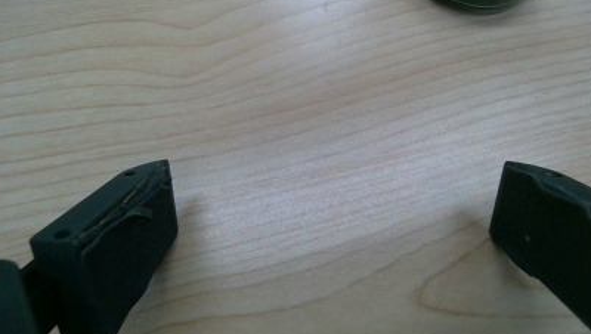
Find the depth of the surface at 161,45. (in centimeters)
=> About 12.7 cm.
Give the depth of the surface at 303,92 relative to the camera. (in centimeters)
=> About 11.6 cm.
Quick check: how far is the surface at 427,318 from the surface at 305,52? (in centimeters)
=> About 9.9 cm.
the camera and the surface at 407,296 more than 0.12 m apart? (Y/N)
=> N.
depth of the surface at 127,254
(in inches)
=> About 2.6 in.
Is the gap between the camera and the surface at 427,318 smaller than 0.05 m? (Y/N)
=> N.
